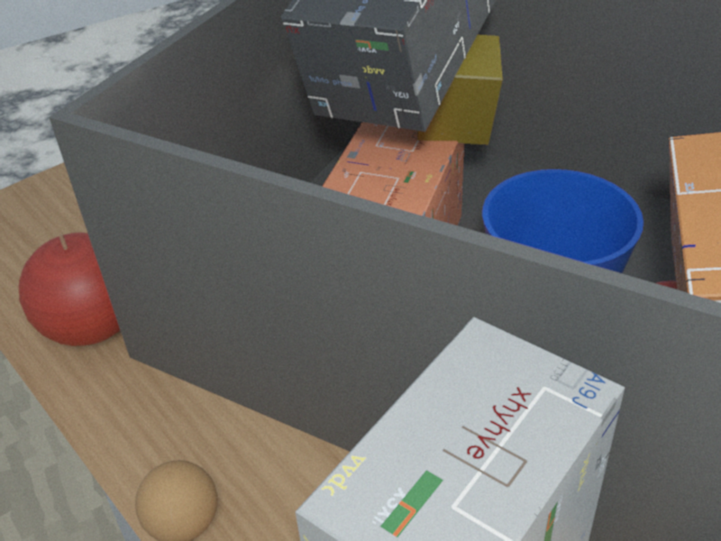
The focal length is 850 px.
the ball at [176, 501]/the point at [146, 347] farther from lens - the point at [146, 347]
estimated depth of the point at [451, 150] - 21.1 inches
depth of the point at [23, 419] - 65.6 inches
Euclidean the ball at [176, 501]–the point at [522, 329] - 7.3 inches
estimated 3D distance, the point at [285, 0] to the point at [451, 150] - 5.7 inches
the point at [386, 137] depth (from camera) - 21.7 inches
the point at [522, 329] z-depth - 13.3 inches
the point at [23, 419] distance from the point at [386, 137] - 53.4 inches
